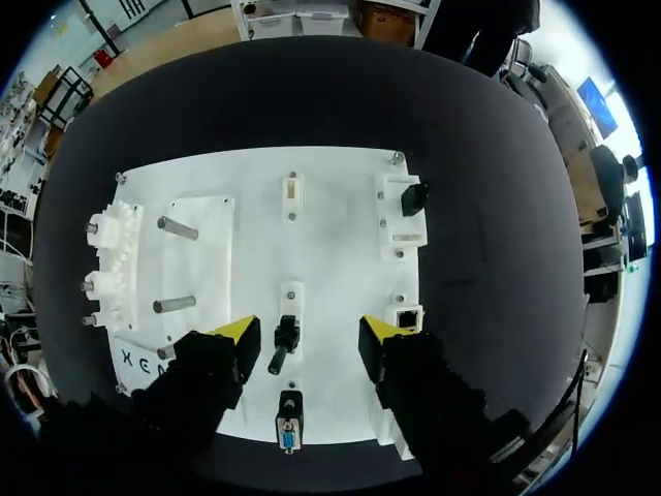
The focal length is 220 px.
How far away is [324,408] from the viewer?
0.441ft

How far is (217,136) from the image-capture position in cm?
17.5

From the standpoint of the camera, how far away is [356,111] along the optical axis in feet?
0.600

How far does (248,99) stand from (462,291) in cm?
27.6

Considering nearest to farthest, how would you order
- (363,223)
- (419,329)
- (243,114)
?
(419,329) → (363,223) → (243,114)

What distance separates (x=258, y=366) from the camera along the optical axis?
13.9cm

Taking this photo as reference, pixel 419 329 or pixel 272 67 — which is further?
pixel 272 67

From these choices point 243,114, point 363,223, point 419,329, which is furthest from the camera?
point 243,114

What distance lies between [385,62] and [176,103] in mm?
267

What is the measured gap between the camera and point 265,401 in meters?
0.134

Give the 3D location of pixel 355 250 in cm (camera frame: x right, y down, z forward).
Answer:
(2.6, 0.6, 15.3)

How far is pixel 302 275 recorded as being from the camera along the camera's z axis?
0.493ft

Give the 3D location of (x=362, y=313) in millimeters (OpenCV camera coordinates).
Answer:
(31, 51, 147)

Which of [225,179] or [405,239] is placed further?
[225,179]

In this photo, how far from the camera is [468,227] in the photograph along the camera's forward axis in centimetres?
16.7

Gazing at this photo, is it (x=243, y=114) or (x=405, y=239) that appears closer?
(x=405, y=239)

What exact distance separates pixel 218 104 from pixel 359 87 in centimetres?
15.3

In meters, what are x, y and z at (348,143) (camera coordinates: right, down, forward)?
(0.026, -0.086, 0.176)

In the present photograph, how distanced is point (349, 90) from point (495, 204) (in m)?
0.195

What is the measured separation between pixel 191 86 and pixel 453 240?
0.341 meters

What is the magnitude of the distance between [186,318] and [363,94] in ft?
0.862

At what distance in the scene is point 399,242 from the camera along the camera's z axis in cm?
13.8

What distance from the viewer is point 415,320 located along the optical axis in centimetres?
13.0
